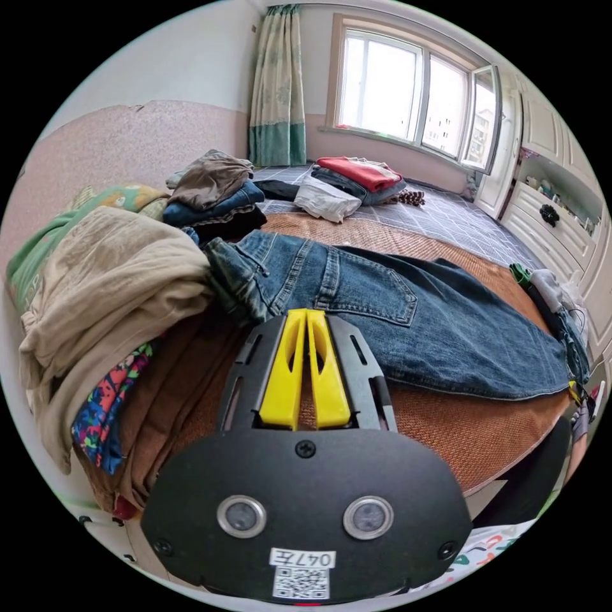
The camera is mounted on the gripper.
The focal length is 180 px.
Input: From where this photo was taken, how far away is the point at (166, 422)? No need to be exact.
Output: 21 cm.
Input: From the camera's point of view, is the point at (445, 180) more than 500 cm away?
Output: No.
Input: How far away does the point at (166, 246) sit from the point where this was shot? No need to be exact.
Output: 21 cm.
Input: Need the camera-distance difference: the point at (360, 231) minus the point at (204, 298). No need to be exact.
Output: 47 cm.
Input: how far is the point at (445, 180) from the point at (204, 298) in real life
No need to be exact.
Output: 407 cm.
